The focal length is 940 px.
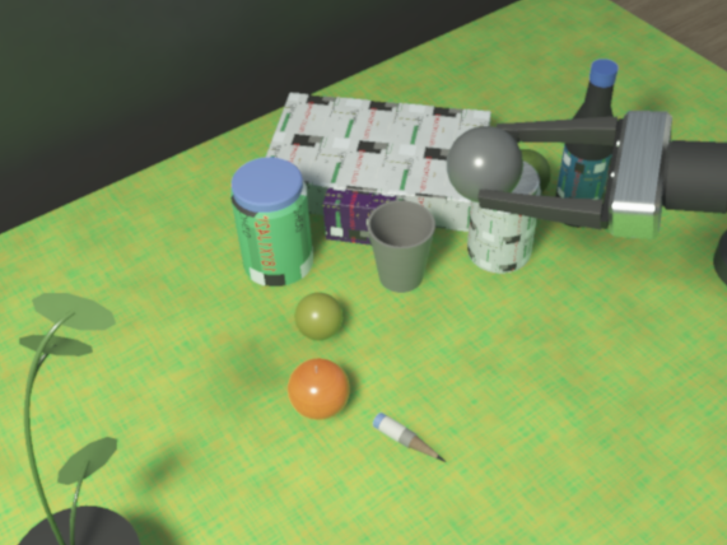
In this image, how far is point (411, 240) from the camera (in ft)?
3.802

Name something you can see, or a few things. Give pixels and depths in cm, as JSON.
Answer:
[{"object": "box", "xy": [350, 214], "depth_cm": 117.0}, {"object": "cup", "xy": [401, 232], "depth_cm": 115.6}, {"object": "jar", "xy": [273, 222], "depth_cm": 107.3}]

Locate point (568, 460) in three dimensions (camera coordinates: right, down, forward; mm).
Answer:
(217, 199, 991)

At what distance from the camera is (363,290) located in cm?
115.6

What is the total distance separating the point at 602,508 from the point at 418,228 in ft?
1.285

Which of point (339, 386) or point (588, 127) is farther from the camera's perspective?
point (339, 386)

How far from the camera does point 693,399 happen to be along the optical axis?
103.7cm

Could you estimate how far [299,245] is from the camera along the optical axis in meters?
1.122

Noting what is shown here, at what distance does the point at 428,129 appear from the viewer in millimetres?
1272

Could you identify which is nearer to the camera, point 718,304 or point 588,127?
point 588,127

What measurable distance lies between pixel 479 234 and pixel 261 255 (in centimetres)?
26.3

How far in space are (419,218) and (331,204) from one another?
11.4cm

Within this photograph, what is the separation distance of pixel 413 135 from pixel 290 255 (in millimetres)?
266

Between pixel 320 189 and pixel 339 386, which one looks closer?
pixel 339 386

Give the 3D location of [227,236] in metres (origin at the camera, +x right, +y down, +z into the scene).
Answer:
(-0.178, -0.048, 1.225)

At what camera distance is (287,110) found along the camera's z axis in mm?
1309

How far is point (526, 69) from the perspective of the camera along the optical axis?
1.444 meters

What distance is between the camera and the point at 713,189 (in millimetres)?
733
